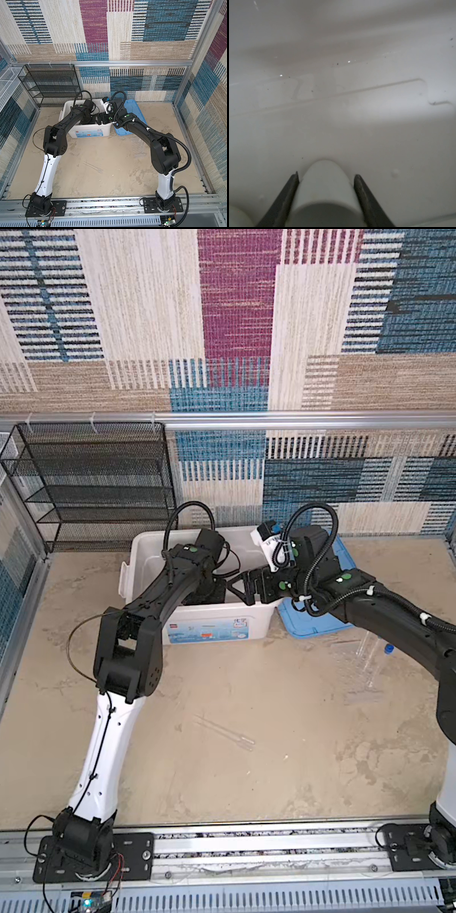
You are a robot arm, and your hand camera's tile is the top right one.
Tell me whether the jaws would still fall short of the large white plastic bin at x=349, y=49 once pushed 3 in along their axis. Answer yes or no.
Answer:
No
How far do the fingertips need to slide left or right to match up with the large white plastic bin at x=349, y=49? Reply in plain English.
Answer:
For the fingers to line up with the large white plastic bin at x=349, y=49, the hand should shift 1.6 cm right.
